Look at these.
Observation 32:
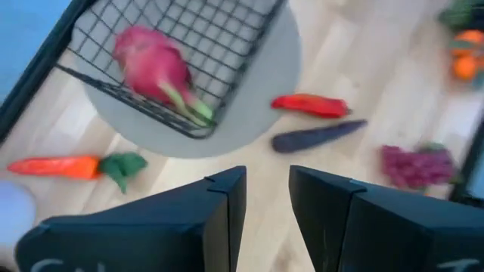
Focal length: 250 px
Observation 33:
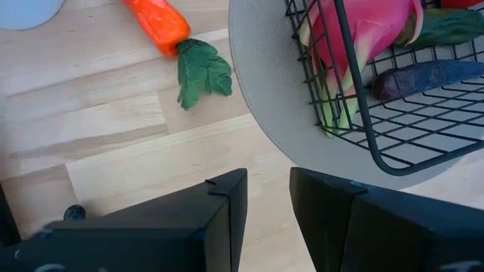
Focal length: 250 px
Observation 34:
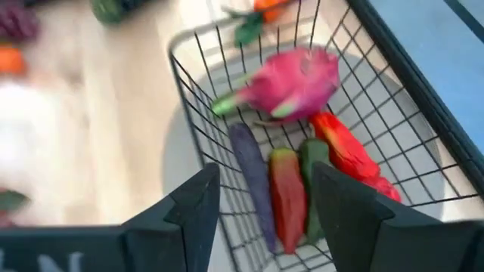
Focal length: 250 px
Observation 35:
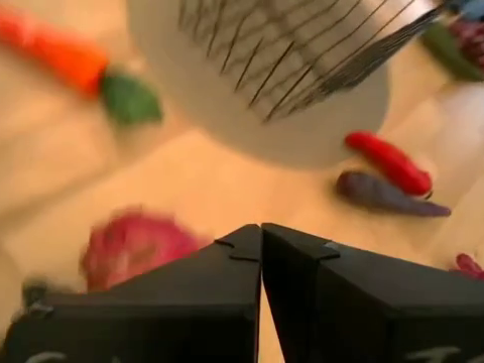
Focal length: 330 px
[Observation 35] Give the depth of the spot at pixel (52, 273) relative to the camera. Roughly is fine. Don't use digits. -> ten inches
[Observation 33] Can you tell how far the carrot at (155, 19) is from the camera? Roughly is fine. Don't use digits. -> eight inches
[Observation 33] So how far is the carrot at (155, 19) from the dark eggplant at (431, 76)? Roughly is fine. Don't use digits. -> eleven inches
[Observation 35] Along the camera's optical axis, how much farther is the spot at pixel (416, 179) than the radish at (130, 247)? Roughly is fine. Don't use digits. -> eight inches
